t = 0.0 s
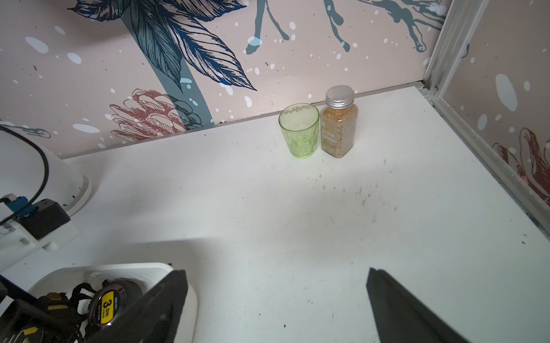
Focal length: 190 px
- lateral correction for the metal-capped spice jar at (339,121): right
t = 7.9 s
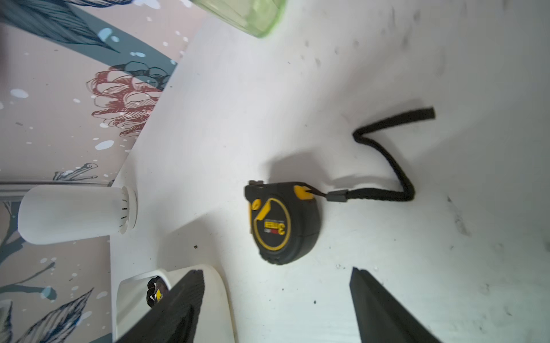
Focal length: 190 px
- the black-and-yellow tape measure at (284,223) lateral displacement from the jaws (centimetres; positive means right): +0.5
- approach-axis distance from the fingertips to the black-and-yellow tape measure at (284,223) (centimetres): 5.3
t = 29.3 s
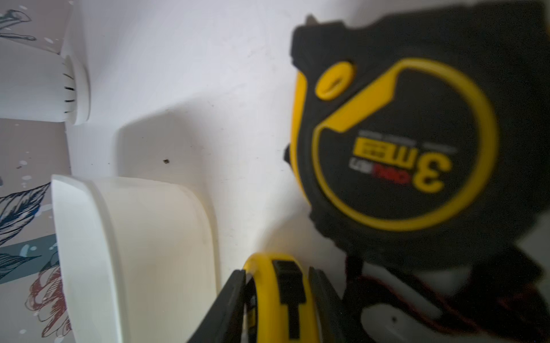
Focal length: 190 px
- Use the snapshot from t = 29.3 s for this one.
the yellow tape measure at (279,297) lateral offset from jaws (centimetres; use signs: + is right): +0.1
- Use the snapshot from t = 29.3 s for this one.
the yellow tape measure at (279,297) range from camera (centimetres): 8.1
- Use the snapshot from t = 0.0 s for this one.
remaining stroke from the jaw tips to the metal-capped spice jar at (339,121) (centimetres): 24.8
